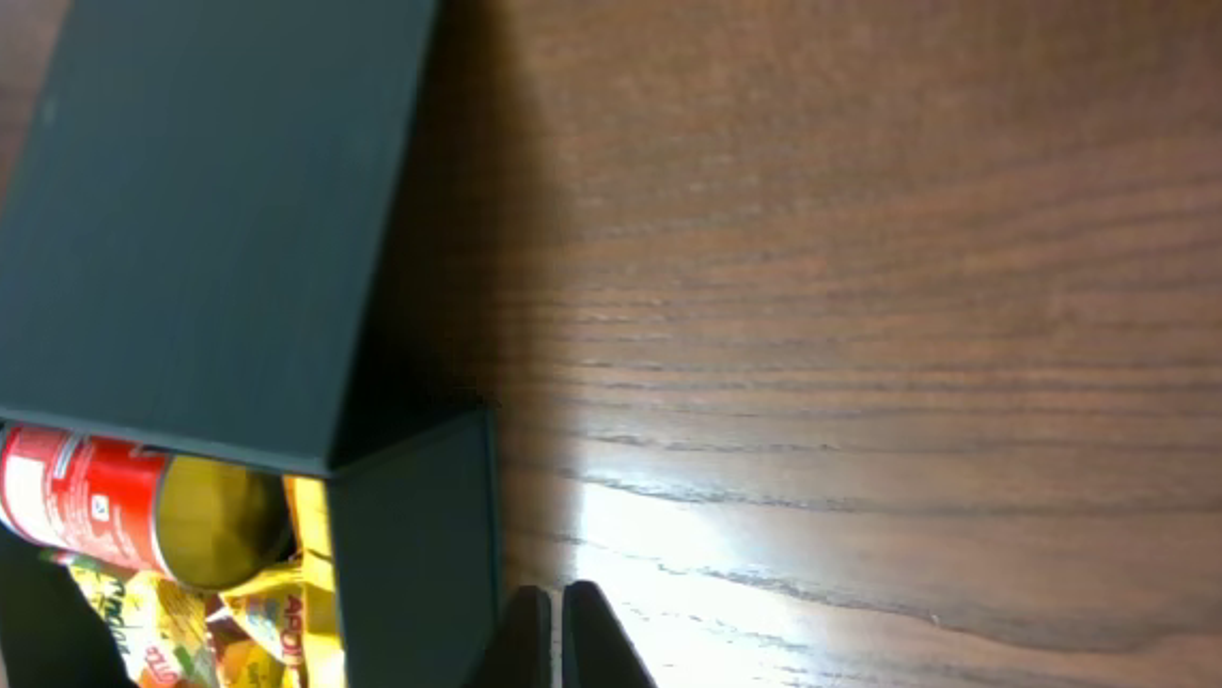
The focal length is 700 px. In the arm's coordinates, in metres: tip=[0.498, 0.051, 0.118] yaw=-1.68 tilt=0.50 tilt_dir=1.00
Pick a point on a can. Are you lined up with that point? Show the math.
Can: pixel (137, 505)
Spot straight below the gripper: (737, 419)
Gap right in the image ≈ -0.186 m
Gap up in the image ≈ -0.037 m
Image right, in the arm's axes = (cos(yaw), sin(yaw)) = (cos(-1.68), sin(-1.68)) = (-0.109, -0.994)
Image up, in the arm's axes = (-sin(yaw), cos(yaw)) = (0.994, -0.109)
Move = gap right × image right + gap up × image up = -0.186 × (-0.109, -0.994) + (-0.037) × (0.994, -0.109) = (-0.017, 0.189) m
New position = tip + move = (0.498, 0.051) + (-0.017, 0.189) = (0.481, 0.240) m
Length of the move = √((-0.017)² + 0.189²) = 0.190 m
Lined up (within 0.02 m)? 0.190 ≥ 0.02, so no
